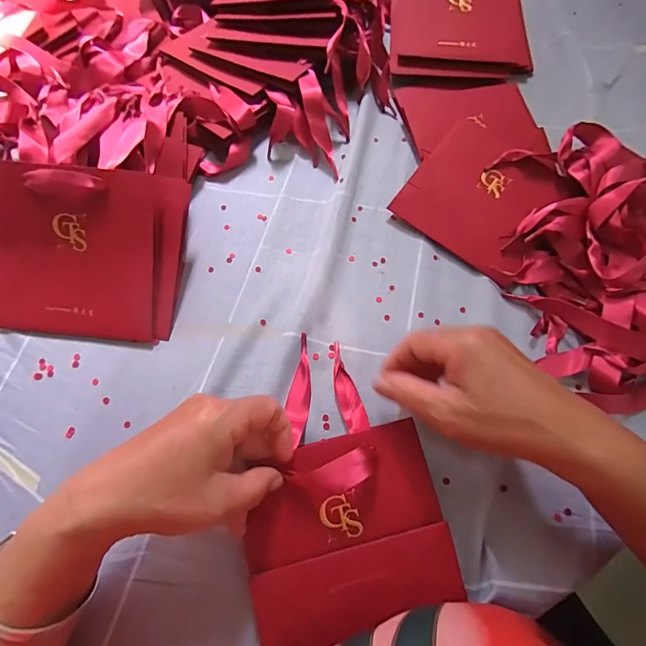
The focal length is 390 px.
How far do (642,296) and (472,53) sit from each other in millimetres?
344

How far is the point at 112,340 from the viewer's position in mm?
340

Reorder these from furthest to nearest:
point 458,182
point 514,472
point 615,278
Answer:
point 458,182 → point 615,278 → point 514,472

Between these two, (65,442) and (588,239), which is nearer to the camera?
(65,442)

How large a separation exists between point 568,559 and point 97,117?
20.60 inches

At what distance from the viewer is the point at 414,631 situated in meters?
0.219

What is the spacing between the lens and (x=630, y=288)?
12.91 inches

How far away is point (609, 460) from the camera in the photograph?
0.665 ft

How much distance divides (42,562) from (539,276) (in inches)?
15.79

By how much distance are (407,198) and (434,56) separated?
0.707 feet

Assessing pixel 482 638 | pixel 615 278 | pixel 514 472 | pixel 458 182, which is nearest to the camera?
pixel 482 638

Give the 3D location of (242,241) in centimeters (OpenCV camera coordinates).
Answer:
(-7.9, -8.1, 38.3)

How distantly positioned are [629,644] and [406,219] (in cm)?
55.1

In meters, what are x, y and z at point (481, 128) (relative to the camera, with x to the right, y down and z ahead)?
(0.176, -0.216, 0.430)

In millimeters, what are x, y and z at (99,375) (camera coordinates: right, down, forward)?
(-186, 43, 327)

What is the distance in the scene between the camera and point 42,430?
0.311 meters

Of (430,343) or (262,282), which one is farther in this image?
(262,282)

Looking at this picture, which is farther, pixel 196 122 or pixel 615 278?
pixel 196 122

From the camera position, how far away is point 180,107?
38.7cm

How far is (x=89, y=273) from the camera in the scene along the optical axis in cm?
33.0

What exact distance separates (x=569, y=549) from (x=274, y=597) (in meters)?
0.213

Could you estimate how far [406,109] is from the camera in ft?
1.458

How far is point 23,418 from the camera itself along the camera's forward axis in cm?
31.5
